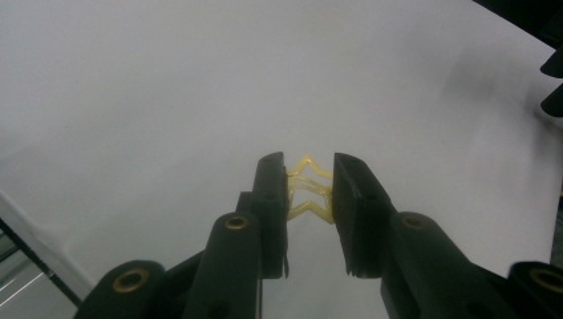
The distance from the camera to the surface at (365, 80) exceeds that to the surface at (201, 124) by 6.6 centimetres.
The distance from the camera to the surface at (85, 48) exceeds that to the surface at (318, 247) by 3.5 centimetres.
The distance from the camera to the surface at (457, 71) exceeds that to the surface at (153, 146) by 13.0 centimetres.
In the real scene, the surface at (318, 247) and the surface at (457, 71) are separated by 26.5 centimetres, point to point.
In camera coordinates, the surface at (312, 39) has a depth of 27.8 centimetres.
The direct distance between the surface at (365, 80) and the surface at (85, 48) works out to 22.8 centimetres.
